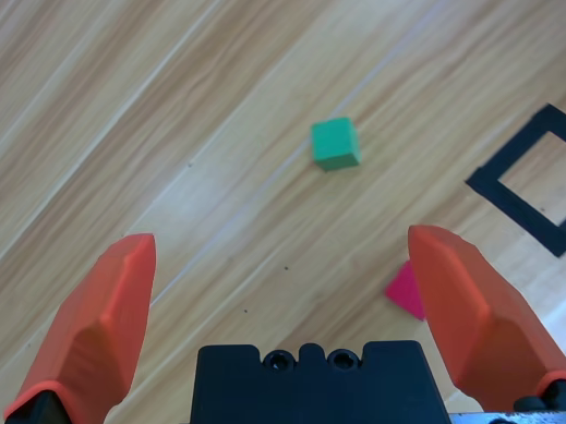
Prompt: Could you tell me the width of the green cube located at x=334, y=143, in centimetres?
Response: 4.7 centimetres

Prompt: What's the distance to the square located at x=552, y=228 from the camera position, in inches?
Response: 14.8 inches

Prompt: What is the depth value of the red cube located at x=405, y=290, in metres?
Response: 0.379 metres

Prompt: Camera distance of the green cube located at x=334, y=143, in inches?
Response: 17.0 inches

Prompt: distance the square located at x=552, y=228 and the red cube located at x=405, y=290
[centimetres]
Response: 14.2 centimetres

